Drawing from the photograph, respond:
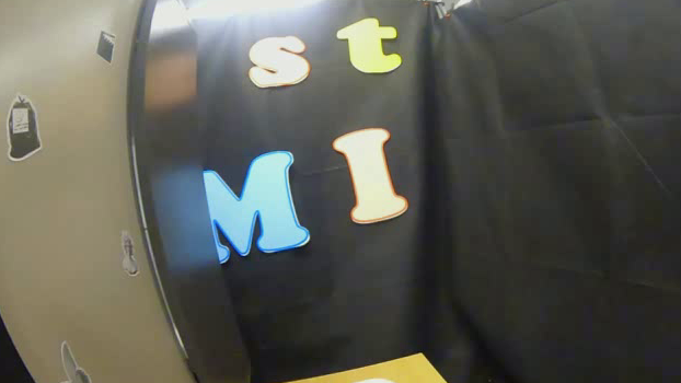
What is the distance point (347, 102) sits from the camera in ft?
3.319

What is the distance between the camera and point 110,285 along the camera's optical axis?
23.9cm

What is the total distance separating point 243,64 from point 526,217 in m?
0.955

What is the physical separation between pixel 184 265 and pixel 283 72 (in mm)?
809

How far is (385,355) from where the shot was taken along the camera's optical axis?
0.827 metres

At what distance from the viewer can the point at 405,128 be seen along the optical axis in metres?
0.987

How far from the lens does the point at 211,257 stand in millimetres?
592

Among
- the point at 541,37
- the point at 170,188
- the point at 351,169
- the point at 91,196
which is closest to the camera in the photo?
the point at 91,196

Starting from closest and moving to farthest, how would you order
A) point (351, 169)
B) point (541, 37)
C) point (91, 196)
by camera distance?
point (91, 196) → point (541, 37) → point (351, 169)

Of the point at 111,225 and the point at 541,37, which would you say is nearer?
the point at 111,225

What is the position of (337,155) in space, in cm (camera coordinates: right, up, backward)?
(-0.9, 11.1, -94.7)

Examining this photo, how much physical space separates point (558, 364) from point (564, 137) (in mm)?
584

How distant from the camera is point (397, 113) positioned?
39.51 inches

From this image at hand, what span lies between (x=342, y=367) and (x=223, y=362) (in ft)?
1.531

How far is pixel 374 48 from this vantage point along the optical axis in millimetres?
1084

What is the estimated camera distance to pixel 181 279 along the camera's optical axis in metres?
0.390

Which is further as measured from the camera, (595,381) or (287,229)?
(287,229)

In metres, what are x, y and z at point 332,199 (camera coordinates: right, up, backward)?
(-0.021, -0.024, -0.907)

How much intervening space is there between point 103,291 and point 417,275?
0.789 metres

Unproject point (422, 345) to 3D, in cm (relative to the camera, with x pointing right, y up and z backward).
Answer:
(22.4, -48.0, -85.6)

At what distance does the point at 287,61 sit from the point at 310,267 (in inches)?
28.67

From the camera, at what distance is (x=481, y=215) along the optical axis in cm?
84.7

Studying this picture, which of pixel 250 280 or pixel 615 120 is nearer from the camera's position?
pixel 615 120
